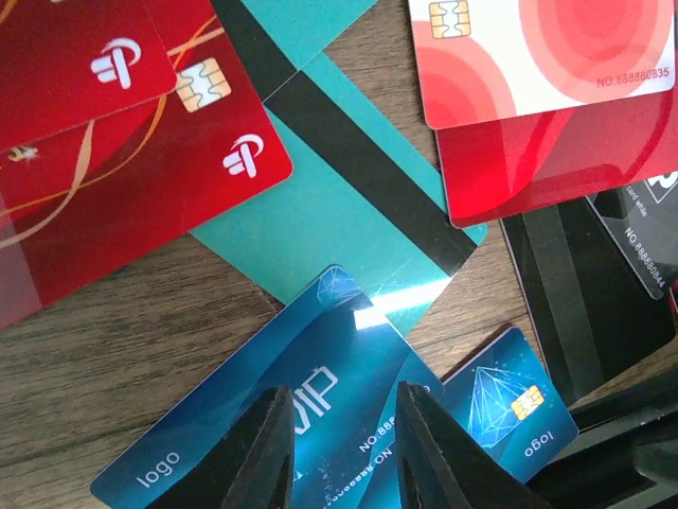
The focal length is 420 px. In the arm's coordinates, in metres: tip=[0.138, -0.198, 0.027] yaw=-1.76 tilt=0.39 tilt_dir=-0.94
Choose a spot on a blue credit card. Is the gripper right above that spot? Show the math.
Blue credit card: pixel (331, 347)
Spot straight below the gripper: (325, 373)
Gap right in the picture ~ 0.002 m
Gap up in the picture ~ 0.007 m
Picture right, in the arm's axes = (cos(yaw), sin(yaw)) = (cos(-1.76), sin(-1.76)) = (-0.188, -0.982)
Picture up, in the arm's axes = (-sin(yaw), cos(yaw)) = (0.982, -0.188)
Move = gap right * picture right + gap up * picture up = 0.002 * (-0.188, -0.982) + 0.007 * (0.982, -0.188) = (0.006, -0.003) m
Goal = tip + move = (0.138, -0.198) + (0.006, -0.003) = (0.144, -0.201) m
Distance to move = sqrt(0.006**2 + (-0.003)**2) = 0.007 m
Lined up (within 0.02 m)? 0.007 < 0.02, so yes
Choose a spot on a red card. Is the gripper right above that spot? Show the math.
Red card: pixel (107, 190)
Spot straight below the gripper: (325, 373)
Gap right in the picture ~ -0.049 m
Gap up in the picture ~ 0.050 m
Picture right, in the arm's axes = (cos(yaw), sin(yaw)) = (cos(-1.76), sin(-1.76)) = (-0.188, -0.982)
Picture up, in the arm's axes = (-sin(yaw), cos(yaw)) = (0.982, -0.188)
Move = gap right * picture right + gap up * picture up = -0.049 * (-0.188, -0.982) + 0.050 * (0.982, -0.188) = (0.058, 0.039) m
Goal = tip + move = (0.138, -0.198) + (0.058, 0.039) = (0.196, -0.159) m
Distance to move = sqrt(0.058**2 + 0.039**2) = 0.070 m
Lined up (within 0.02 m)? 0.070 >= 0.02, so no
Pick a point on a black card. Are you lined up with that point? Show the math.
Black card: pixel (596, 320)
Spot straight below the gripper: (325, 373)
Gap right in the picture ~ 0.094 m
Gap up in the picture ~ 0.006 m
Picture right, in the arm's axes = (cos(yaw), sin(yaw)) = (cos(-1.76), sin(-1.76)) = (-0.188, -0.982)
Picture up, in the arm's axes = (-sin(yaw), cos(yaw)) = (0.982, -0.188)
Move = gap right * picture right + gap up * picture up = 0.094 * (-0.188, -0.982) + 0.006 * (0.982, -0.188) = (-0.012, -0.093) m
Goal = tip + move = (0.138, -0.198) + (-0.012, -0.093) = (0.126, -0.291) m
Distance to move = sqrt((-0.012)**2 + (-0.093)**2) = 0.094 m
Lined up (within 0.02 m)? 0.094 >= 0.02, so no
